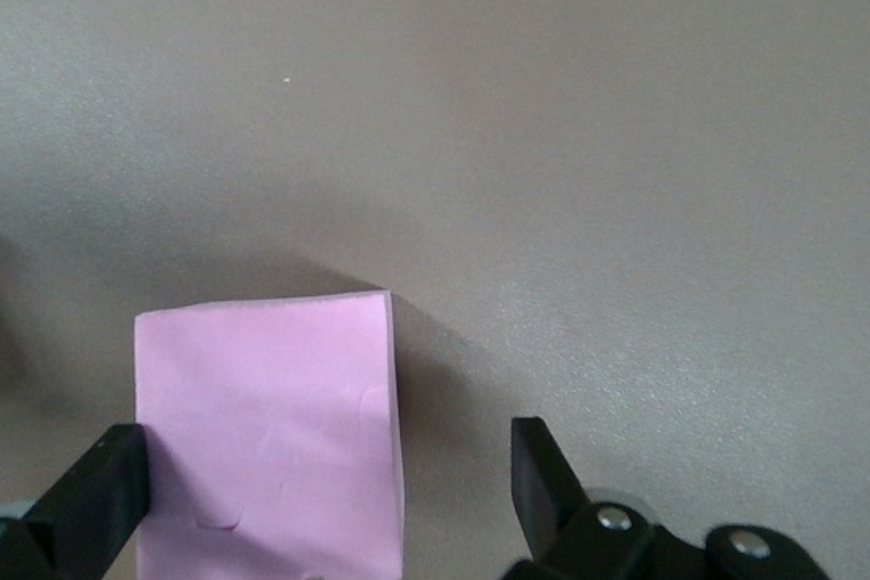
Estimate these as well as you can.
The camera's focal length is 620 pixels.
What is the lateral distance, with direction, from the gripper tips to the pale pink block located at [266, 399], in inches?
left: 0.5 in
